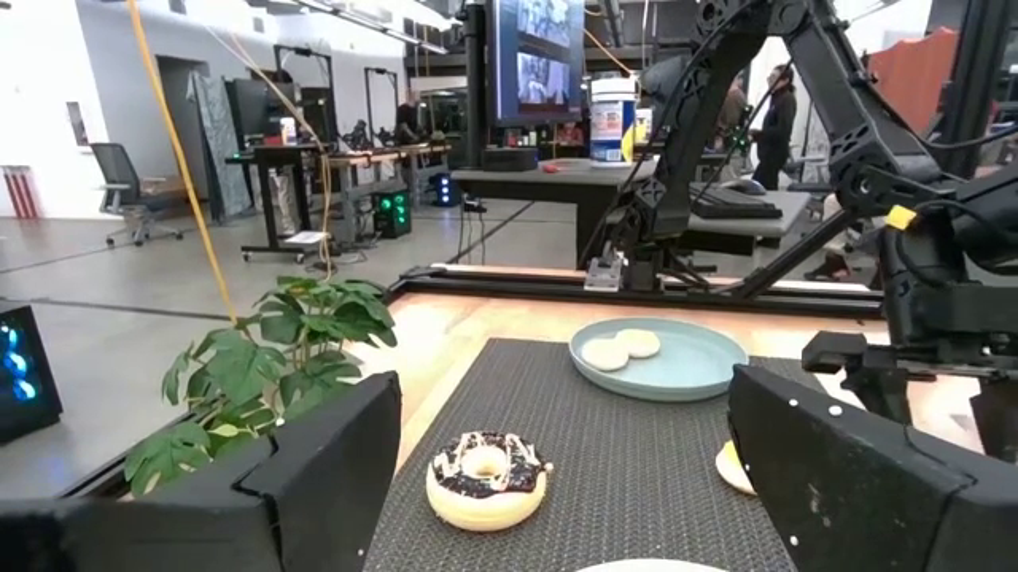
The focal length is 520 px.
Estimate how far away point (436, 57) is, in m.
5.031
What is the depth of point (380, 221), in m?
4.584
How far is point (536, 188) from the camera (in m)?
1.232
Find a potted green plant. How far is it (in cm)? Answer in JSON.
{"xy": [248, 378], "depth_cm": 34.7}
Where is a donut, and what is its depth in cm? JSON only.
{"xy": [489, 469], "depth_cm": 35.3}
